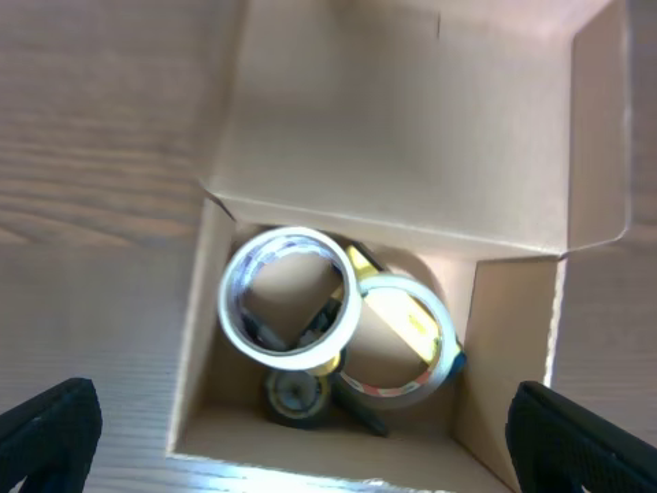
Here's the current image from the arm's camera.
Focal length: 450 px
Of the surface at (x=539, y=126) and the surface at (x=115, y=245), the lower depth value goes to the surface at (x=539, y=126).
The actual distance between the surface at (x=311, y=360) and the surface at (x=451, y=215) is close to 11.8 centimetres.
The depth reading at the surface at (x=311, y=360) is 27.0 centimetres.
